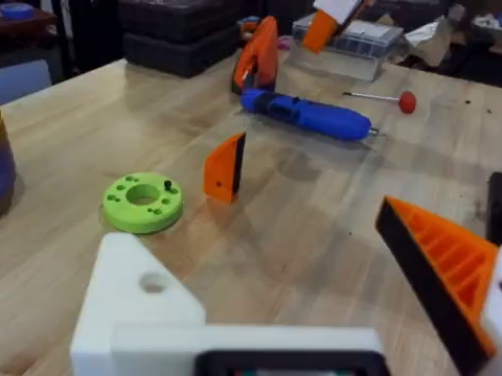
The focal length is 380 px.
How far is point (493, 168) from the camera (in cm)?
53.6
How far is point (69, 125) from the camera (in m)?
0.582
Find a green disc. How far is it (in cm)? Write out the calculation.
Location: (141, 200)
Edges: (103, 203), (182, 203)
Size in the image = 182 − 103 = 79 px
Physical size ≈ 8.6 cm
Distance from the camera = focal length × physical size ÷ size in the image = 380 × 8.6 ÷ 79 = 41.4 cm
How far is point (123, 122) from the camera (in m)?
0.599
